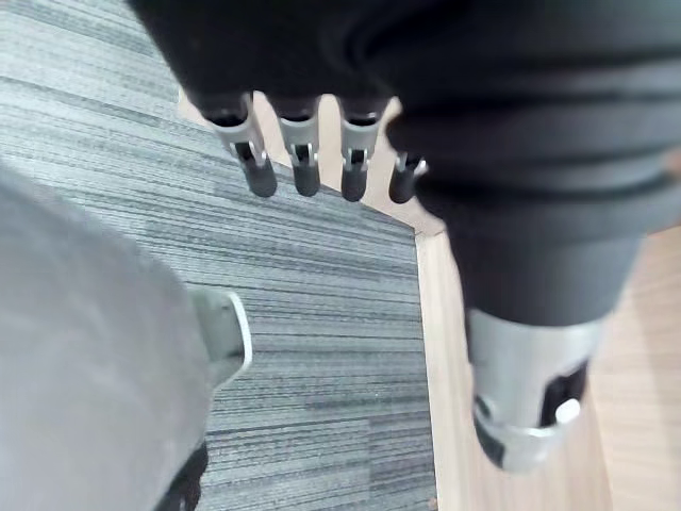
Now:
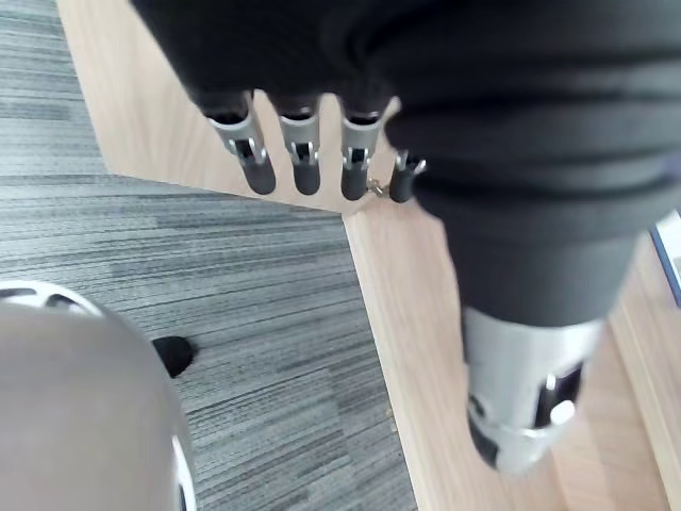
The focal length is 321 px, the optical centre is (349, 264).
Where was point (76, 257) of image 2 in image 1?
[109, 200]
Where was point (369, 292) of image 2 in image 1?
[432, 334]
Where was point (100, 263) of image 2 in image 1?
[136, 215]
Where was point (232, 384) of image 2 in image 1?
[246, 410]
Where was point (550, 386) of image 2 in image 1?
on the gripper
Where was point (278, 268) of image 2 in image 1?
[334, 277]
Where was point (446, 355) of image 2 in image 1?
hidden
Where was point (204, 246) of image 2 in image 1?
[259, 229]
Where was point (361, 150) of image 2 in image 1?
on the gripper
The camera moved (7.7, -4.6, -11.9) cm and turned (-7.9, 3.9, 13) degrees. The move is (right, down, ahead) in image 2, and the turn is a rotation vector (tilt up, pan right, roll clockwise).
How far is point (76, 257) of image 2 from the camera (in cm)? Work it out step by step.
Same point in image 1: (109, 200)
Lens distortion: small
Without the rotation = (109, 200) rotated by (7.9, -3.9, -13) degrees = (52, 212)
Disparity in y = 212 − 257 = -45 px
Pixels from centre = 212 − 264 = -52 px
Depth = (focal length × move down − pixels from centre × move ahead) / disparity = (321 × (-4.6) − (-52) × (-11.9)) / (-45) = (-1476.6 − 618.8) / (-45) = -2095.4 / (-45) = 46.6 cm
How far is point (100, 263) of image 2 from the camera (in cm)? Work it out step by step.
Same point in image 1: (136, 215)
Lens distortion: small
Without the rotation = (136, 215) rotated by (7.9, -3.9, -13) degrees = (87, 221)
Disparity in y = 221 − 263 = -42 px
Pixels from centre = 221 − 264 = -43 px
Depth = (focal length × move down − pixels from centre × move ahead) / disparity = (321 × (-4.6) − (-43) × (-11.9)) / (-42) = (-1476.6 − 511.7) / (-42) = -1988.3 / (-42) = 47.3 cm
